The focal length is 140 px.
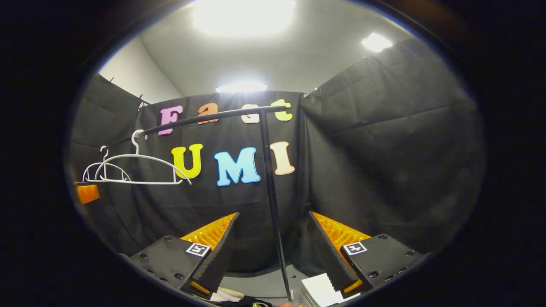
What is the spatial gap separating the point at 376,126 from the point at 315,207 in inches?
29.83

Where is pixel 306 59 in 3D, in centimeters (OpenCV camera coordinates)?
(59.0, -207.2, 187.9)

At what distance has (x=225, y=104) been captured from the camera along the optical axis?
1164 mm

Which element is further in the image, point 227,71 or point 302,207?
point 227,71

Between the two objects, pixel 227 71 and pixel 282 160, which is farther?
pixel 227 71

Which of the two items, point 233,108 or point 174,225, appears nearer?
point 174,225

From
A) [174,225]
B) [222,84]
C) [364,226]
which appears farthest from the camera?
[222,84]

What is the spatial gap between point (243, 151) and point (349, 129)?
79.1 cm

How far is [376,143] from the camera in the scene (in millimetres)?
559

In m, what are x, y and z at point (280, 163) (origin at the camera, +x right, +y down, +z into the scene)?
(0.043, 0.059, 1.060)

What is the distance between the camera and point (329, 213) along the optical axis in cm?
81.1

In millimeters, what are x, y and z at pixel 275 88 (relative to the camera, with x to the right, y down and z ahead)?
(28, -1823, 2836)

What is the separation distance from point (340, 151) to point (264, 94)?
3.252 feet

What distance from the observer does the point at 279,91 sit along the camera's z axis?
4.351ft

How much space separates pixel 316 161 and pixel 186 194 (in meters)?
1.063

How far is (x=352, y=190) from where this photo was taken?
0.716m

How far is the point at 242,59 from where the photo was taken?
6.041ft

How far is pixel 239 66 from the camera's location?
203.5cm

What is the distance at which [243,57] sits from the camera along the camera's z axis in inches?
70.71

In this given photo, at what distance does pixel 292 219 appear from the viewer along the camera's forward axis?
3.293 ft

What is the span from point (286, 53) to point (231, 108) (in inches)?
70.72

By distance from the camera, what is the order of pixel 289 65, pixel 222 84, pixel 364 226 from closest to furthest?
pixel 364 226
pixel 289 65
pixel 222 84

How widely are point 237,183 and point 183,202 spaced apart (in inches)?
19.97
